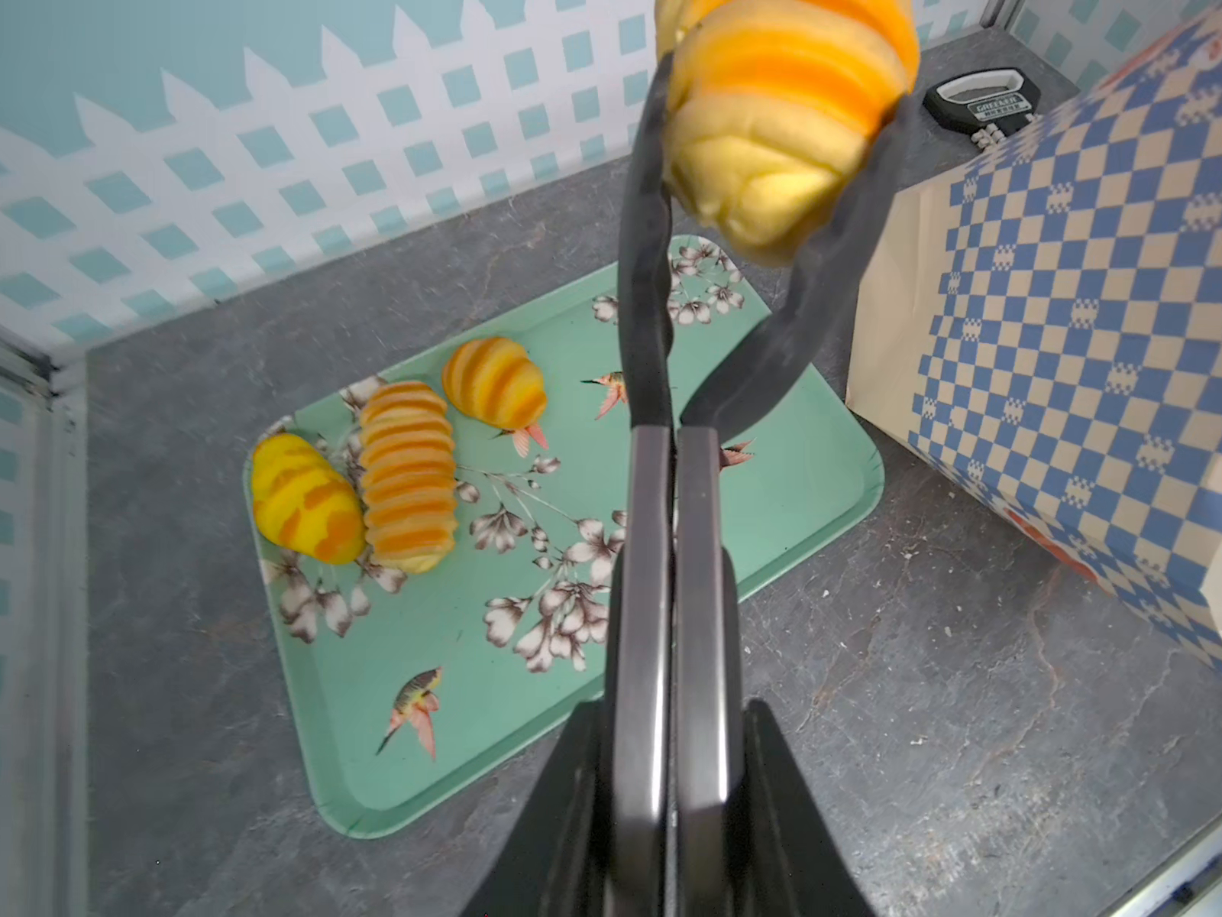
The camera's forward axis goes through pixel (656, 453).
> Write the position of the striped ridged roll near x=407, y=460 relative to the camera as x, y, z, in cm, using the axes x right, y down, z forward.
(-19.5, 1.2, 38.2)
